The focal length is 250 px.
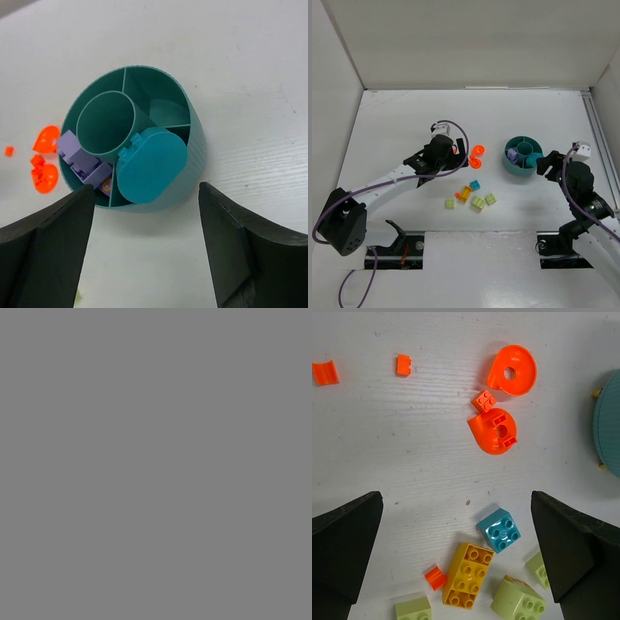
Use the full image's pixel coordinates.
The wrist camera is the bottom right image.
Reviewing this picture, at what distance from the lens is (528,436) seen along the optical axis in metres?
0.27

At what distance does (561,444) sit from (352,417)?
22.2cm

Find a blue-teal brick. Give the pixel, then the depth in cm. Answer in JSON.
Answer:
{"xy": [498, 530], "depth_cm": 24.6}

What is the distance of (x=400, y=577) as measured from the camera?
0.24m

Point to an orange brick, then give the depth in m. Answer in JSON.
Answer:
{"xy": [466, 574], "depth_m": 0.237}

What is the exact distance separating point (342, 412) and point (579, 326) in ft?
0.88

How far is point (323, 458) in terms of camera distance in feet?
0.67

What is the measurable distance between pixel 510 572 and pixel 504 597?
0.04 m

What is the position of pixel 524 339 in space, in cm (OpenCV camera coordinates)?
(6.1, -13.2, 26.1)

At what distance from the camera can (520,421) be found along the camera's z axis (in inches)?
10.57

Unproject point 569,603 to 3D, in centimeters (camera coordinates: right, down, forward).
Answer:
(4.0, 5.4, 9.7)

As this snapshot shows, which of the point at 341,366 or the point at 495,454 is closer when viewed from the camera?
the point at 341,366

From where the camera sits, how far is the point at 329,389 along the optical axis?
0.665 feet

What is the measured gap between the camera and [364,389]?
0.694 feet

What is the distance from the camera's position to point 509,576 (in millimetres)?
281

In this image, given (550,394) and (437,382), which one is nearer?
(437,382)

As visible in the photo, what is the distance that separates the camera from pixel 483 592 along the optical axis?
272 mm

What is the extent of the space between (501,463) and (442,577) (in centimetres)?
13.0

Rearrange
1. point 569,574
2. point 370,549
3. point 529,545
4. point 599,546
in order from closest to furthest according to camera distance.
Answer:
point 599,546, point 569,574, point 370,549, point 529,545
